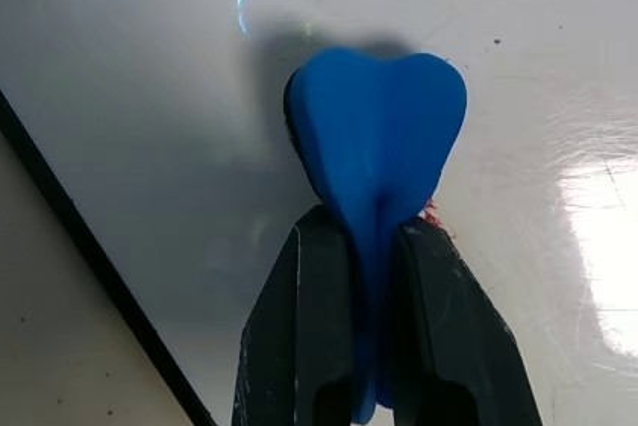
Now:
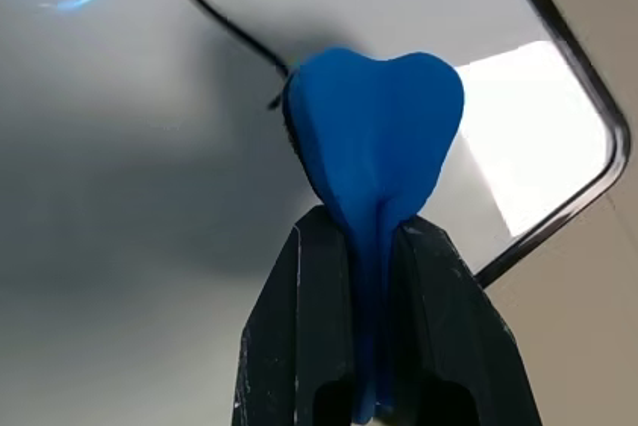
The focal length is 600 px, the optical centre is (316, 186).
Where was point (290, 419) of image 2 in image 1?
on the gripper
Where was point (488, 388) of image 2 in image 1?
on the gripper
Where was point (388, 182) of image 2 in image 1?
moved
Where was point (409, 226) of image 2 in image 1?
on the gripper
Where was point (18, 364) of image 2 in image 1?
out of view
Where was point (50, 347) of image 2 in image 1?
out of view
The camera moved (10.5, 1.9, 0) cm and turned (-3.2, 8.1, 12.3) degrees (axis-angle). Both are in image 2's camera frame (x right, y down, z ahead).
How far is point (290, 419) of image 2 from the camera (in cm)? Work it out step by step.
In image 1: it moves with the camera, so can't triangulate
Depth by eye ≈ 7.3 cm
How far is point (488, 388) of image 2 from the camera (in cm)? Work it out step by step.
In image 1: it moves with the camera, so can't triangulate
Depth by eye ≈ 7.7 cm
